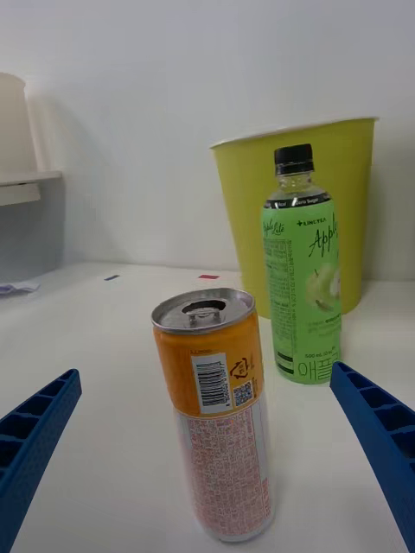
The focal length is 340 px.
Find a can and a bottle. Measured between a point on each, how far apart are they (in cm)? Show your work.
Can: pixel (211, 356), depth ≈ 14.7 cm
Bottle: pixel (300, 235), depth ≈ 26.3 cm
Difference across the image ≈ 9.7 cm
Depth difference = 26.3 − 14.7 = 11.6 cm
Total distance = √(difference across the image² + depth difference²) = √(9.7² + 11.6²) = 15.1 cm
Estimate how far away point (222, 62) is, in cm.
53.8
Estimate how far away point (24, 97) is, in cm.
88.3
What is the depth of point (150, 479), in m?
0.235
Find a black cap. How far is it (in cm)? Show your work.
Position in the image: (300, 158)
Edge pixels: (275, 161), (312, 157)
Apparent size = √((312 − 275)² + (161 − 157)²) = 37 px
True size ≈ 2.9 cm
Distance from the camera = focal length × true size / apparent size = 340 × 2.9 / 37 = 26.6 cm
